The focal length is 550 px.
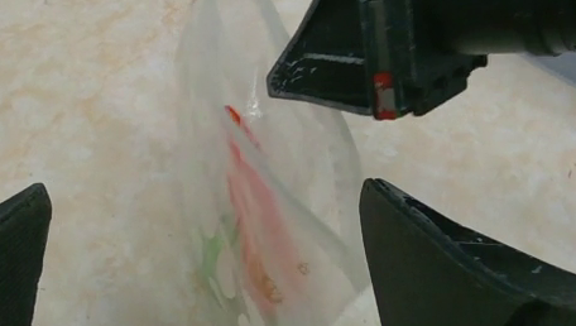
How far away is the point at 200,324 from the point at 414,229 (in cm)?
34.7

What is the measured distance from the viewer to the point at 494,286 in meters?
0.09

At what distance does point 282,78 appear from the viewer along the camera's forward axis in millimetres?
288

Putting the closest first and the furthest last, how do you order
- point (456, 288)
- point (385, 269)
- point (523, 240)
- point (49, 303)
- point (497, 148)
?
1. point (456, 288)
2. point (385, 269)
3. point (49, 303)
4. point (523, 240)
5. point (497, 148)

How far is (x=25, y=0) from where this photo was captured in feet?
1.96

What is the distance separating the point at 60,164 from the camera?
0.49 metres

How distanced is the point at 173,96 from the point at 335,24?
12.72 inches

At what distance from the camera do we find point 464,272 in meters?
0.10

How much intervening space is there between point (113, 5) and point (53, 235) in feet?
0.96

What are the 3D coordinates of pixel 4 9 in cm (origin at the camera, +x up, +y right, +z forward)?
(17.9, -33.1, 58.6)

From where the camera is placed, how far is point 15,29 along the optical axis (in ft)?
1.87

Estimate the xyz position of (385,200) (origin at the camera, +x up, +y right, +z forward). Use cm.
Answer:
(-0.8, 2.2, 13.4)

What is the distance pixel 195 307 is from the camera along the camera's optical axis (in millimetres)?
437

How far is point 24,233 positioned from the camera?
0.12 meters

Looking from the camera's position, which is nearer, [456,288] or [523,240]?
[456,288]

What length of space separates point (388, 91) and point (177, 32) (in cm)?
42.5

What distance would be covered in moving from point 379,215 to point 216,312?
0.33 metres

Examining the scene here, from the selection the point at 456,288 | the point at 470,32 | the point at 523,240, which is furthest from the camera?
the point at 523,240

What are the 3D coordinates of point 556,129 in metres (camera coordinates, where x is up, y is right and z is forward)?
(0.035, 0.262, 0.580)

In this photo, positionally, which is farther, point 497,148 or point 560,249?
point 497,148

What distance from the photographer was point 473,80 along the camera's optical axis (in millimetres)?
606

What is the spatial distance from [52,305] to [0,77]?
0.26 m

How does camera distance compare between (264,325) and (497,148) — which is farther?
(497,148)
